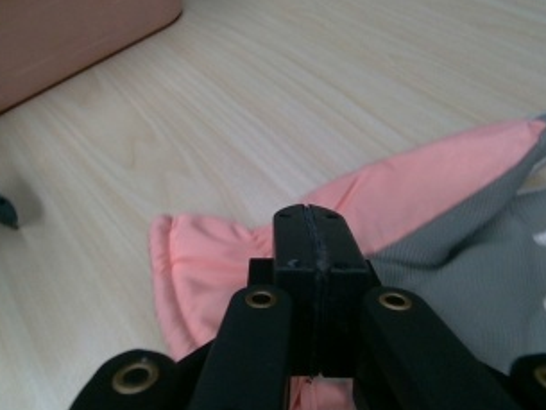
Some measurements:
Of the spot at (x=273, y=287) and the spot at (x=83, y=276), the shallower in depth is the spot at (x=273, y=287).
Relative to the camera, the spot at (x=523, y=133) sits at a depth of 15.4 centimeters.
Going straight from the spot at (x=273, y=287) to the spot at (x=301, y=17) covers 28.4 centimeters.
